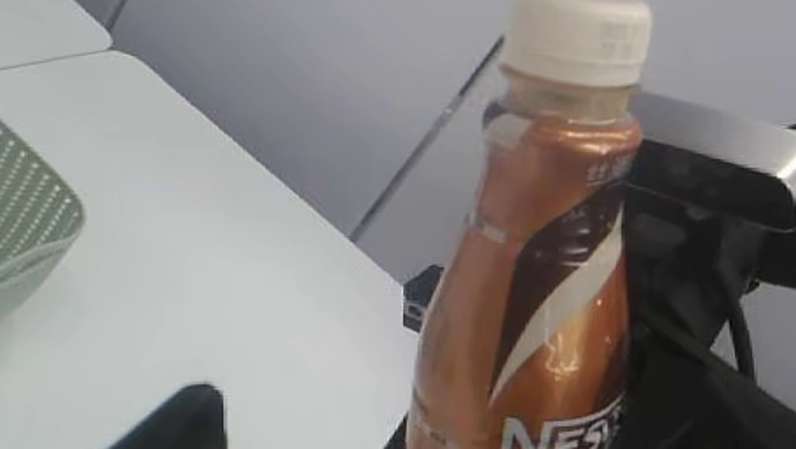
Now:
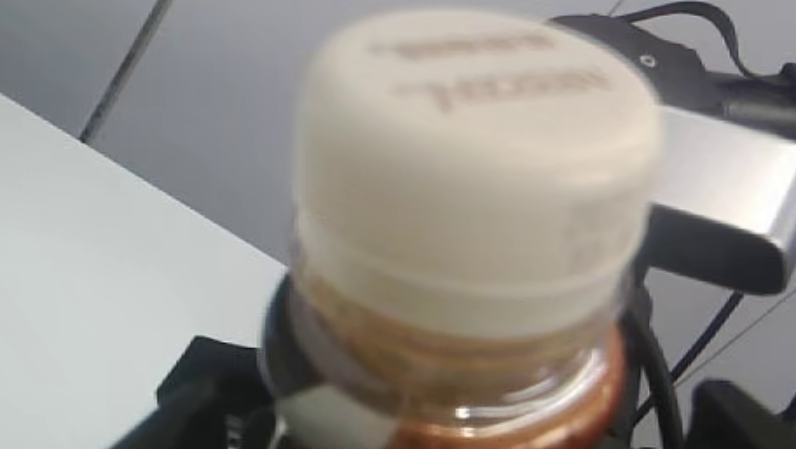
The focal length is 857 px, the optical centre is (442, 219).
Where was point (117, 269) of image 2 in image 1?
[357, 335]
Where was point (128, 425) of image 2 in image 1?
out of view
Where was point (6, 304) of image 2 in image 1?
[276, 342]
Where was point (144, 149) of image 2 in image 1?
[385, 264]
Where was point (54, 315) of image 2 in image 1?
[308, 357]
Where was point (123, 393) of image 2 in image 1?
[348, 427]
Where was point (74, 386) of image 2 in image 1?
[314, 412]
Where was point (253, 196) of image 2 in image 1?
hidden
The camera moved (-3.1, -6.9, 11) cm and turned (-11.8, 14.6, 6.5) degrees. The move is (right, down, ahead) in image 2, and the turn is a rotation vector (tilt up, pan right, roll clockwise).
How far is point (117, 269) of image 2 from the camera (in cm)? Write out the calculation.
In image 1: (357, 335)
Lens distortion: small
Without the rotation = (357, 335) rotated by (11.8, -14.6, -6.5) degrees = (131, 181)
Shift in y = 181 − 269 = -88 px
Pixels from centre = 181 − 219 = -38 px
Depth = (focal length × move down − pixels from centre × move ahead) / shift = (857 × (-6.9) − (-38) × 11) / (-88) = (-5913.3 − (-418)) / (-88) = -5495.3 / (-88) = 62.4 cm
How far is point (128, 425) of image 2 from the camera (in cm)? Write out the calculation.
In image 1: out of view, so can't triangulate
Depth by eye ≈ 53.5 cm
